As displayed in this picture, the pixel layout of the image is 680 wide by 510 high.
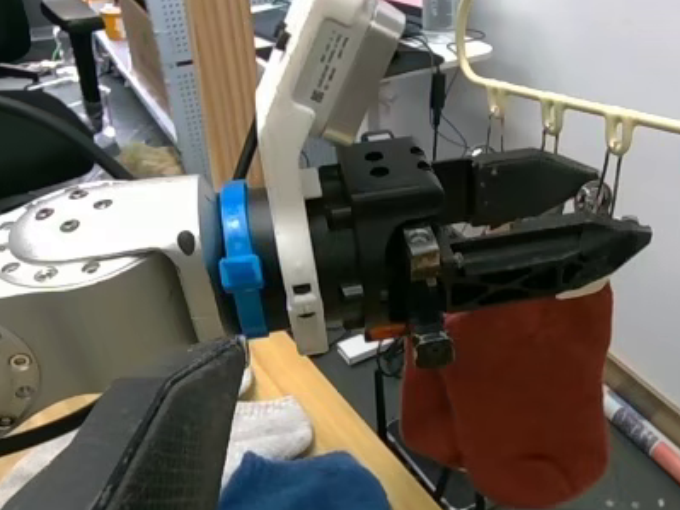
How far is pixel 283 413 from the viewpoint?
0.456m

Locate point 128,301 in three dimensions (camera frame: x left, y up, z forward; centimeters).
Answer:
(5.9, -1.3, 19.4)

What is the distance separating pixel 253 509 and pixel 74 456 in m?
0.352

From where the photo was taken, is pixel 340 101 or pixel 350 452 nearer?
pixel 340 101

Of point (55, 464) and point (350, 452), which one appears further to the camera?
point (350, 452)

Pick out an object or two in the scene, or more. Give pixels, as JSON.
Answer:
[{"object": "rust red sock", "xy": [515, 384]}]

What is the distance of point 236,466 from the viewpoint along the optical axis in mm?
419

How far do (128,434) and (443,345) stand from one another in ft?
0.465

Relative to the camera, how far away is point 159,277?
19.8 centimetres

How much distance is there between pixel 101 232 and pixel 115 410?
0.131 meters

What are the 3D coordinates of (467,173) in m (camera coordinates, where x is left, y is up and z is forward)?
(-0.046, 0.029, 0.237)

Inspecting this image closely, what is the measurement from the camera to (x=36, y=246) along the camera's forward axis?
0.195m

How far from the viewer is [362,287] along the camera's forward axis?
0.209 m

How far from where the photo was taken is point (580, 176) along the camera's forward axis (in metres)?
0.235

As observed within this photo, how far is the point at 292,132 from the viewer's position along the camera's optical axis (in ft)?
0.631

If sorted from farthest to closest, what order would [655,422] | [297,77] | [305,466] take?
[655,422], [305,466], [297,77]

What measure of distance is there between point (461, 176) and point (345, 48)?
73mm

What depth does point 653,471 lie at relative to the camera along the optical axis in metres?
1.143
